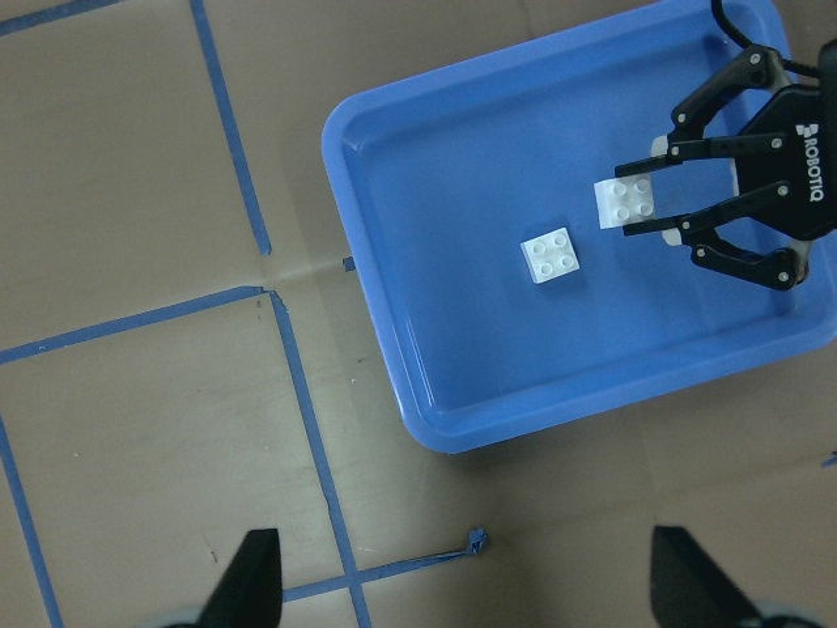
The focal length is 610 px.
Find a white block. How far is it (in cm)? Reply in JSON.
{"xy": [551, 254], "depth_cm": 44.1}
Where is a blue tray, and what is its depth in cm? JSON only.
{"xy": [458, 162], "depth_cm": 45.8}
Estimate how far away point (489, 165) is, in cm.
45.8
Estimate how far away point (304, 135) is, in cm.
46.0
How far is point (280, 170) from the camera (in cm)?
46.2
